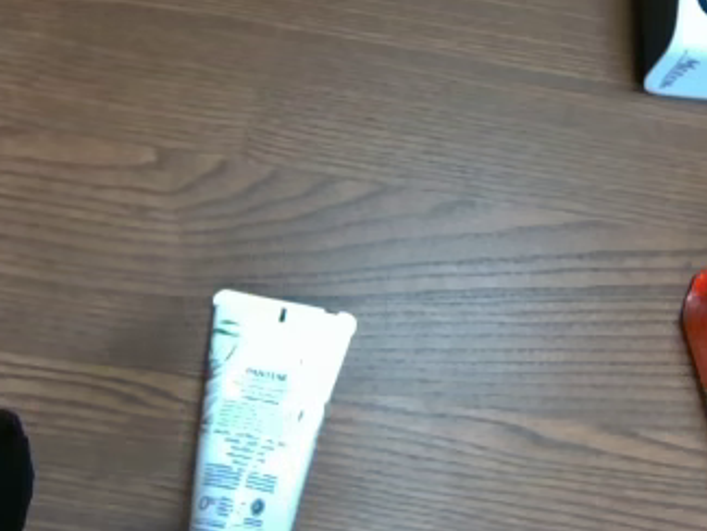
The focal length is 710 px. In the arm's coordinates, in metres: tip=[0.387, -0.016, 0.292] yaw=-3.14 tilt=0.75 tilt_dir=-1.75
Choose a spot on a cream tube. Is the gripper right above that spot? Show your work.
Cream tube: pixel (279, 344)
Spot straight below the gripper: (300, 415)
Error right in the image ~ -0.012 m
Error up in the image ~ 0.035 m
Image right, in the arm's axes = (cos(yaw), sin(yaw)) = (cos(-3.14), sin(-3.14)) = (-1.000, -0.002)
Image up, in the arm's axes = (-sin(yaw), cos(yaw)) = (0.002, -1.000)
Move = error right * image right + error up * image up = -0.012 * (-1.000, -0.002) + 0.035 * (0.002, -1.000) = (0.012, -0.035) m
Target = tip + move = (0.387, -0.016) + (0.012, -0.035) = (0.399, -0.051) m
Length of the move = sqrt(0.012**2 + (-0.035)**2) = 0.037 m
Lined up (within 0.02 m)? 0.037 >= 0.02, so no
